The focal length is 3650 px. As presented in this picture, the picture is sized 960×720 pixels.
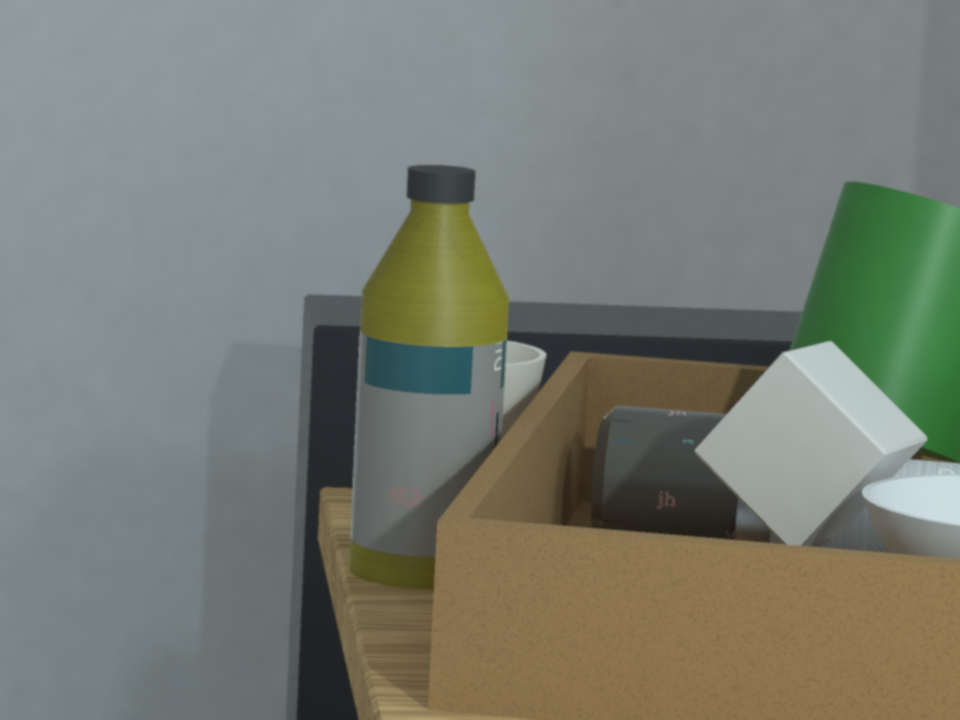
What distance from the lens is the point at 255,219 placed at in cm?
411.9

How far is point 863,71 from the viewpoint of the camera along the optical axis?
4.270 metres

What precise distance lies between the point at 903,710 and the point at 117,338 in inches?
109.45

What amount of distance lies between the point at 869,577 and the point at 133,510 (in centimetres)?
281.8

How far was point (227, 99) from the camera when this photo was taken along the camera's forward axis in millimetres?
4085

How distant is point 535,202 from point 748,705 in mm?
2820

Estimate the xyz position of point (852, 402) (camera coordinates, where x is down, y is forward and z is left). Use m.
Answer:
(0.018, 1.519, -0.155)

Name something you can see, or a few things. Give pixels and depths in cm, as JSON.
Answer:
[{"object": "bottle", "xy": [425, 379], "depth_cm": 159.2}]

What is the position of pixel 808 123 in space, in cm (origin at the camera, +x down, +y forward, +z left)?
(-27.6, 426.4, -38.4)

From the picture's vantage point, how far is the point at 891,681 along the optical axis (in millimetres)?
1386

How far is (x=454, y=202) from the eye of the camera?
159.7 centimetres

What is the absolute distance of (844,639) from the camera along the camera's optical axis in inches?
54.56

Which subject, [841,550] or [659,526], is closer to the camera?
[841,550]

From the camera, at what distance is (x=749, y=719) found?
1.397 metres

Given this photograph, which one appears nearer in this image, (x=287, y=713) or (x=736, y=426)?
(x=736, y=426)

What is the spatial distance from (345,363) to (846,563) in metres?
2.054

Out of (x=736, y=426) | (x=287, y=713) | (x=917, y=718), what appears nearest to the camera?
(x=917, y=718)

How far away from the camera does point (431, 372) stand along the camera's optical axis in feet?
5.220
